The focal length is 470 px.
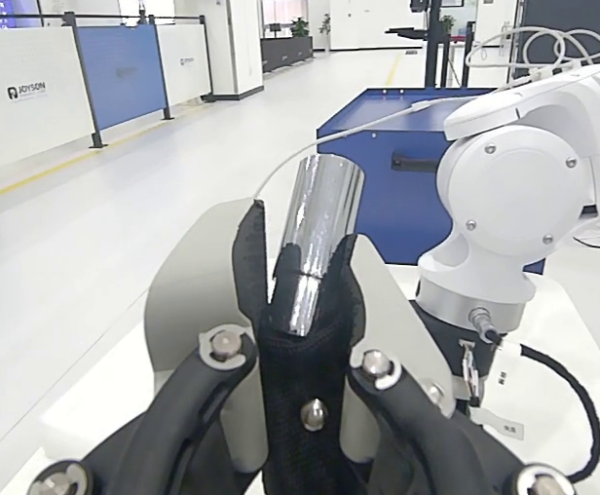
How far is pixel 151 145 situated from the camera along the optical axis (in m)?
4.436

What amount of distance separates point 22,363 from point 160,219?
126.0cm

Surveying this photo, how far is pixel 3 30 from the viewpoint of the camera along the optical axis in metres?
3.360

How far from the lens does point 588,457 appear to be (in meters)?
0.419

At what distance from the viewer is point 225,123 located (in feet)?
17.161

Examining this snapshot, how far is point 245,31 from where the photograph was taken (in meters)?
6.288

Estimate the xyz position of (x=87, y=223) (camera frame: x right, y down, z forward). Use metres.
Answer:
(-1.232, -0.138, 2.698)

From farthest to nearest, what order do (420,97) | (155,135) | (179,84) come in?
(179,84)
(155,135)
(420,97)

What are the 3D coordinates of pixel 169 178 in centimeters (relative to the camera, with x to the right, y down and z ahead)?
(-94.9, -50.1, 341.5)

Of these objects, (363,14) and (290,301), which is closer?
(290,301)

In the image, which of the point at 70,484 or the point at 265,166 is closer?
the point at 70,484

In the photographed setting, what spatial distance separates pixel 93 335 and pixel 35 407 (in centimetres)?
36.2

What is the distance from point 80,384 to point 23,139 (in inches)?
151.46

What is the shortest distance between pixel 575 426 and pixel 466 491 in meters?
0.487

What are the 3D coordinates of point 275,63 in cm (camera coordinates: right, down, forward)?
(-41.8, -308.9, 783.5)

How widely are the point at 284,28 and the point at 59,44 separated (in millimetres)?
4780

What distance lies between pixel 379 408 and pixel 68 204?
10.927ft

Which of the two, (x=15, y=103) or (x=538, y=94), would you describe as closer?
(x=538, y=94)

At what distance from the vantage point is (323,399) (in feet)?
0.364

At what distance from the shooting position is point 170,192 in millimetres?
3125

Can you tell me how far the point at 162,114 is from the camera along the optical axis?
5887mm

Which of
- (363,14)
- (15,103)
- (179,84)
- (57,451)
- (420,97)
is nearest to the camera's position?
(57,451)

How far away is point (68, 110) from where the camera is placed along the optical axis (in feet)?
13.447
